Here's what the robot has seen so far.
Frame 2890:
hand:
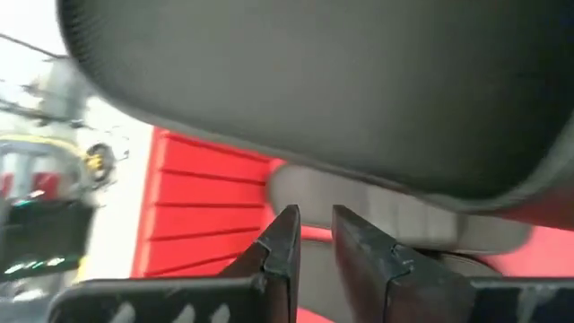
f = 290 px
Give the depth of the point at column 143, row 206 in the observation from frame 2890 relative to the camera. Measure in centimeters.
~26.8 centimetres
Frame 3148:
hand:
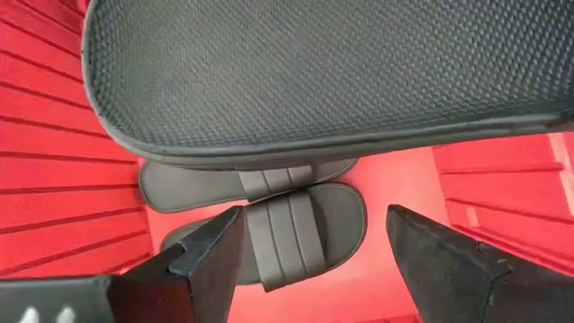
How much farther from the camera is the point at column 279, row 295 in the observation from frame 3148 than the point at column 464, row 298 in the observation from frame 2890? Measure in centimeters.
32.7 centimetres
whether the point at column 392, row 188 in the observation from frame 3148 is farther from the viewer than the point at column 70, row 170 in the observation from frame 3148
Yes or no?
yes
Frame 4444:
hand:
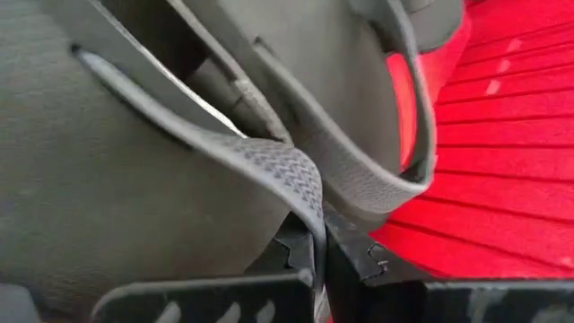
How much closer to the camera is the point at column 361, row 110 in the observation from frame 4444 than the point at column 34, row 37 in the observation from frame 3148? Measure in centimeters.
11.8 centimetres
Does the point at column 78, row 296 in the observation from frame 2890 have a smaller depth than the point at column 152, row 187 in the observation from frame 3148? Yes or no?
yes
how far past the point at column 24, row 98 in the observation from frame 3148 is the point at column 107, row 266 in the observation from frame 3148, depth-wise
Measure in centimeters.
~4.8 centimetres
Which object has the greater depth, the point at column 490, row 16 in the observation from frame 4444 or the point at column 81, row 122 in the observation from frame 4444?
the point at column 490, row 16 in the observation from frame 4444
